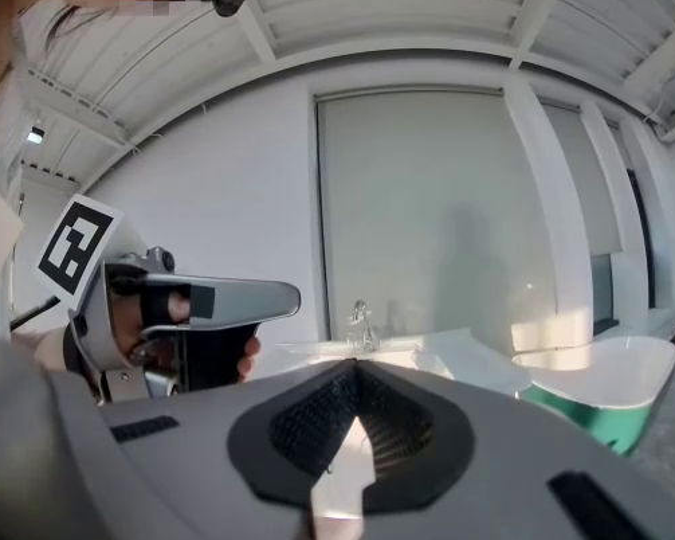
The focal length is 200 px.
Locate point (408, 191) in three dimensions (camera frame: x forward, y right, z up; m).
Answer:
(1.078, 0.406, 0.460)

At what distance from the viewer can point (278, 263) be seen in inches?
41.43

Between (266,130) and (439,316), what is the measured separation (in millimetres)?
1540

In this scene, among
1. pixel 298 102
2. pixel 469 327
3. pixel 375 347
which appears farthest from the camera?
pixel 298 102

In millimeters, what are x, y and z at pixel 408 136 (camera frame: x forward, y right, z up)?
(1096, 436, 861)

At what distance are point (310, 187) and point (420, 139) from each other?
77.0 centimetres

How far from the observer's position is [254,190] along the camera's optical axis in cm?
111.1

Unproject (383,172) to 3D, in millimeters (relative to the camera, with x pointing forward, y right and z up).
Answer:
(1117, 264, 586)

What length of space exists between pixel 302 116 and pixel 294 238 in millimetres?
795

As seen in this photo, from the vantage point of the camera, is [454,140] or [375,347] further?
[454,140]

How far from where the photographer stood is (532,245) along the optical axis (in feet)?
2.932

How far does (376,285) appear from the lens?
1.085 meters

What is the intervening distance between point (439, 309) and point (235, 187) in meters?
1.390

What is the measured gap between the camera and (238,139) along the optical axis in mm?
1174

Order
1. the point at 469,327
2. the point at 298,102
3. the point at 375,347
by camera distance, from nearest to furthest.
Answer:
the point at 375,347 < the point at 469,327 < the point at 298,102

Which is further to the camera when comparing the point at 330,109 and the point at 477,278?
the point at 330,109

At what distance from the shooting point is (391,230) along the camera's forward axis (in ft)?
3.565

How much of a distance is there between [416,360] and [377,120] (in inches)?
56.85

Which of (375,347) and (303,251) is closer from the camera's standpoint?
(375,347)

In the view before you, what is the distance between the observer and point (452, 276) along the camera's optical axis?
99.9 cm

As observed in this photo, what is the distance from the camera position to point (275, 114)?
3.699ft

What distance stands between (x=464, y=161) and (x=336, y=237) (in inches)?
36.94

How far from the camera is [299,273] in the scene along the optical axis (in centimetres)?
102.7
